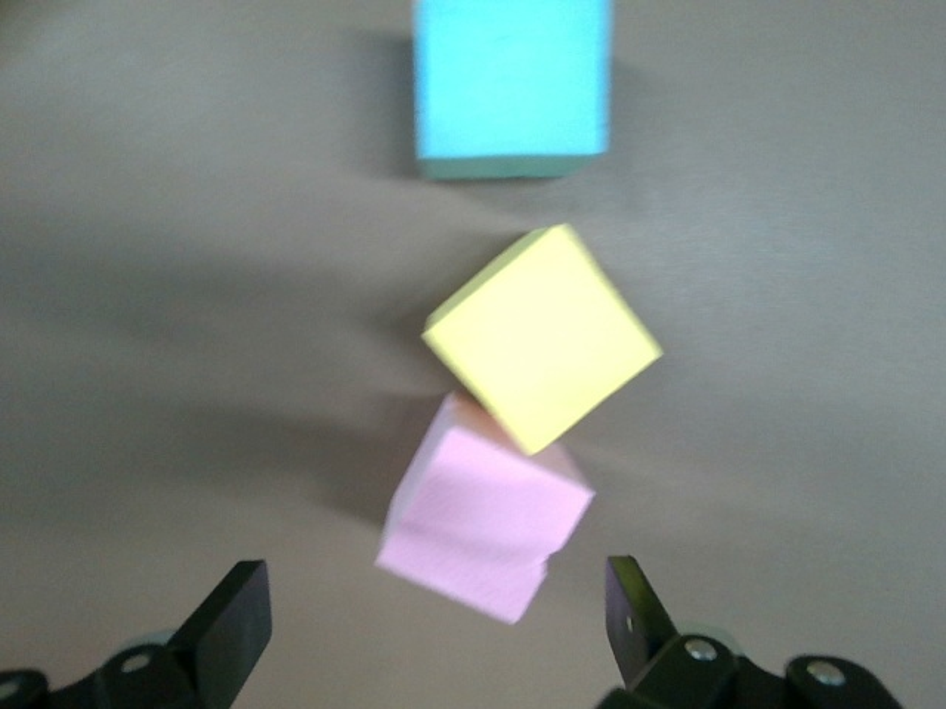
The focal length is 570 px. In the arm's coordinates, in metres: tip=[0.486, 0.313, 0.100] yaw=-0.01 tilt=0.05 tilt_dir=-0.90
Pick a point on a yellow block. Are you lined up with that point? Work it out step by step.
Yellow block: pixel (540, 336)
Where the gripper would land: (441, 499)
Error right in the picture ≈ 0.035 m
Error up in the picture ≈ 0.060 m
Picture right, in the arm's axes = (cos(yaw), sin(yaw)) = (cos(-0.01), sin(-0.01)) = (1.000, -0.010)
Picture up, in the arm's axes = (-sin(yaw), cos(yaw)) = (0.010, 1.000)
Move = error right * picture right + error up * picture up = 0.035 * (1.000, -0.010) + 0.060 * (0.010, 1.000) = (0.036, 0.060) m
New position = tip + move = (0.486, 0.313) + (0.036, 0.060) = (0.522, 0.373) m
Distance to move = sqrt(0.036^2 + 0.060^2) = 0.070 m
Lined up (within 0.02 m)? 0.070 >= 0.02, so no
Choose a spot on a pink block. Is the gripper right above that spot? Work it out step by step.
Pink block: pixel (481, 513)
Where the gripper would land: (441, 499)
Error right in the picture ≈ 0.015 m
Error up in the picture ≈ -0.006 m
Picture right, in the arm's axes = (cos(yaw), sin(yaw)) = (cos(-0.01), sin(-0.01)) = (1.000, -0.010)
Picture up, in the arm's axes = (-sin(yaw), cos(yaw)) = (0.010, 1.000)
Move = error right * picture right + error up * picture up = 0.015 * (1.000, -0.010) + (-0.006) * (0.010, 1.000) = (0.015, -0.006) m
New position = tip + move = (0.486, 0.313) + (0.015, -0.006) = (0.501, 0.307) m
Distance to move = sqrt(0.015^2 + (-0.006)^2) = 0.016 m
Lined up (within 0.02 m)? 0.016 < 0.02, so yes
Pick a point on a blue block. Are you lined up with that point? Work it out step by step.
Blue block: pixel (510, 73)
Where the gripper would land: (441, 499)
Error right in the picture ≈ 0.026 m
Error up in the picture ≈ 0.147 m
Picture right, in the arm's axes = (cos(yaw), sin(yaw)) = (cos(-0.01), sin(-0.01)) = (1.000, -0.010)
Picture up, in the arm's axes = (-sin(yaw), cos(yaw)) = (0.010, 1.000)
Move = error right * picture right + error up * picture up = 0.026 * (1.000, -0.010) + 0.147 * (0.010, 1.000) = (0.027, 0.147) m
New position = tip + move = (0.486, 0.313) + (0.027, 0.147) = (0.513, 0.460) m
Distance to move = sqrt(0.027^2 + 0.147^2) = 0.149 m
Lined up (within 0.02 m)? 0.149 >= 0.02, so no
